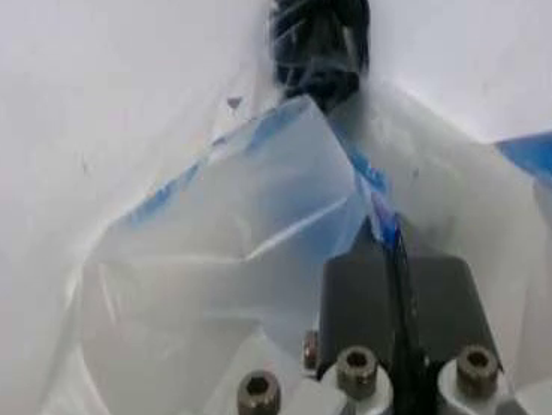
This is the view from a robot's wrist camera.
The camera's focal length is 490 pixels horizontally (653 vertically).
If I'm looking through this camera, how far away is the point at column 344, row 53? 24.6 centimeters
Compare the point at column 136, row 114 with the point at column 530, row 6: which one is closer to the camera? the point at column 136, row 114
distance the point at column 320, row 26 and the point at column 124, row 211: 12.6 centimeters
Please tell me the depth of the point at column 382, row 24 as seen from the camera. 27.6 centimeters
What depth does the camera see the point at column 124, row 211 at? 27.2 centimeters
